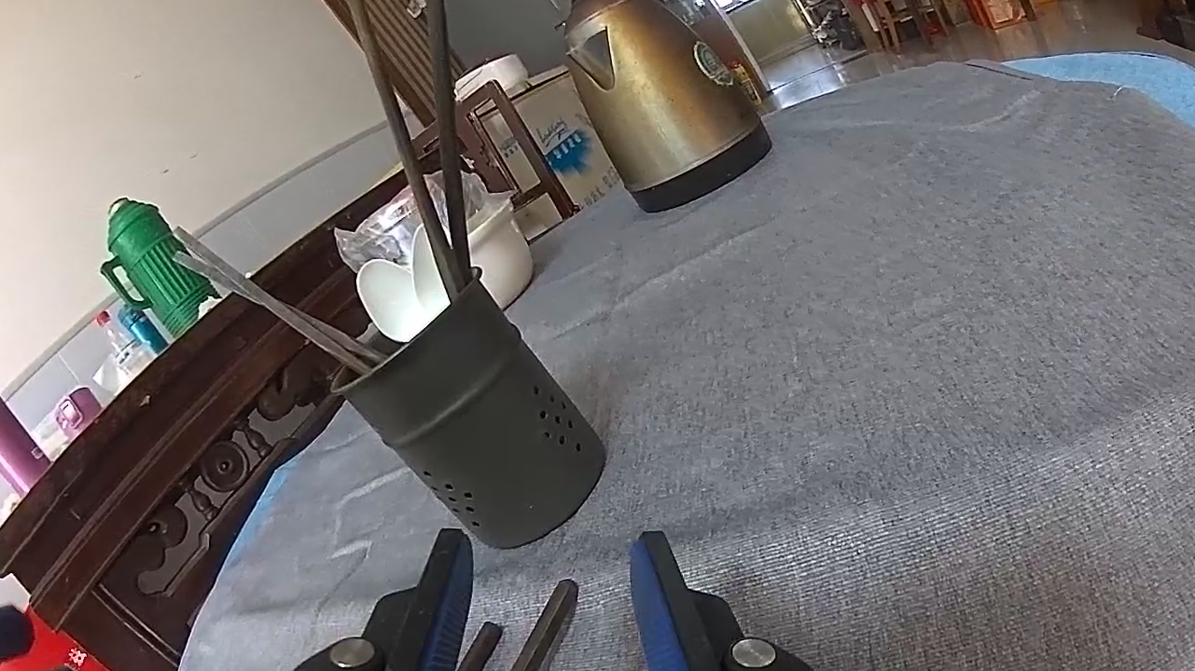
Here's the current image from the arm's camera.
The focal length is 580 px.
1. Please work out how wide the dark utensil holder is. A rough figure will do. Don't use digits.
Sixty-eight millimetres
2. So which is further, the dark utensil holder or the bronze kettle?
The bronze kettle
